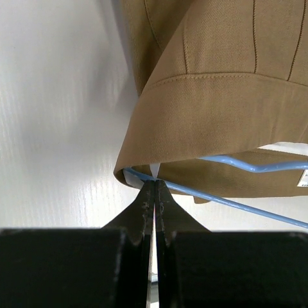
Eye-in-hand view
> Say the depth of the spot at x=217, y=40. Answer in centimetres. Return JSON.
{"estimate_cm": 15}
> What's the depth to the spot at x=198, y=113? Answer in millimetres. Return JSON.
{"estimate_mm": 152}
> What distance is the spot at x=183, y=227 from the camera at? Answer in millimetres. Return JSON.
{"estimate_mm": 79}
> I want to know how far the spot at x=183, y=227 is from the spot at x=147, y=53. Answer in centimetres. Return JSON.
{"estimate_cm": 13}
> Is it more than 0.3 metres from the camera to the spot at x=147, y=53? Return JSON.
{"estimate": false}
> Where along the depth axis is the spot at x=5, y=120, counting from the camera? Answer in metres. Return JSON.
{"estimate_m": 0.16}
